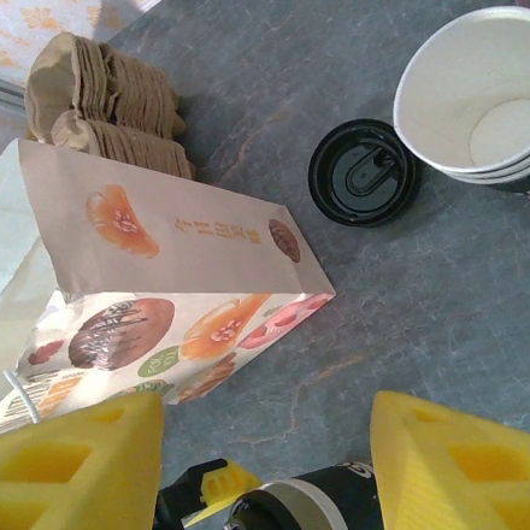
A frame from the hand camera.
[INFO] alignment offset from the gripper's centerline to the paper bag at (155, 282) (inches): left 3, then down 3
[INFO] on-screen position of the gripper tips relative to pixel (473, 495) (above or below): above
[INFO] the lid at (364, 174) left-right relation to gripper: right
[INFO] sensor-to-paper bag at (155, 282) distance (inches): 11
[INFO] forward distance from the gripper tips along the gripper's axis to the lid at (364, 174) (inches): 13
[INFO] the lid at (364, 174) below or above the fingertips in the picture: above
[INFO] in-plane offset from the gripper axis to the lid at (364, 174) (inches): right 3, then down 2
